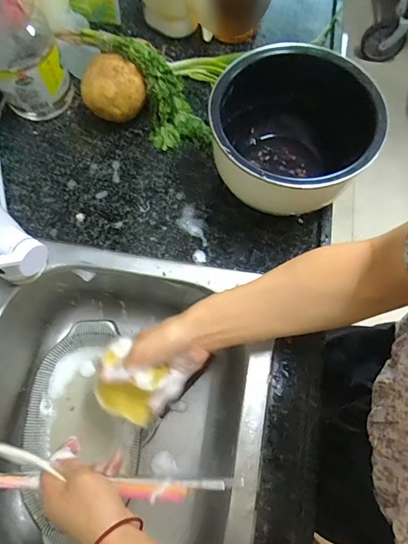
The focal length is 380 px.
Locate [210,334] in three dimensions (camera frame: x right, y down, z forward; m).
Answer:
(0.007, 0.064, 0.387)

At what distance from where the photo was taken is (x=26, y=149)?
0.578m

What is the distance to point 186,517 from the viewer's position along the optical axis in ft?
1.757

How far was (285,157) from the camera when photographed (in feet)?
1.863

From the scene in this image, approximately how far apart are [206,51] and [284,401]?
0.568 m

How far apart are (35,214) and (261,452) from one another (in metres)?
0.432

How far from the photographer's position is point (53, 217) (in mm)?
536

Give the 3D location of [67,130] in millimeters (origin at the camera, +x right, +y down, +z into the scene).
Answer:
(-210, -217, 592)

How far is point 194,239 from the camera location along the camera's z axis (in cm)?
52.5

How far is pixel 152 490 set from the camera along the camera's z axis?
1.266 ft

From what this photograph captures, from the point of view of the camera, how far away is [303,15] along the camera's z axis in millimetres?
677

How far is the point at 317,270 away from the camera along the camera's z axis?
0.366 meters

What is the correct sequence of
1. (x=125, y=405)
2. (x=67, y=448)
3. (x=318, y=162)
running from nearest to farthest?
(x=67, y=448)
(x=125, y=405)
(x=318, y=162)

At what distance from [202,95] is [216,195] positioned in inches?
7.26

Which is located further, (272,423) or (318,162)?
(318,162)

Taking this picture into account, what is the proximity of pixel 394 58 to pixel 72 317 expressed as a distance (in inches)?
69.43

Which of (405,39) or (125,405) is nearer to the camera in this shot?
(125,405)

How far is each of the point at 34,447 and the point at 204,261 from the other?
14.47 inches

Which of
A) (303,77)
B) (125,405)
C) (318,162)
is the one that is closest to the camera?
(125,405)

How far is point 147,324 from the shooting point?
0.637 metres

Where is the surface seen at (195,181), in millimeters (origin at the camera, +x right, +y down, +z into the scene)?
(-13, -131, 559)

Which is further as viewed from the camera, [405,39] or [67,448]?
[405,39]

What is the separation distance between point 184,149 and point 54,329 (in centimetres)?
35.2
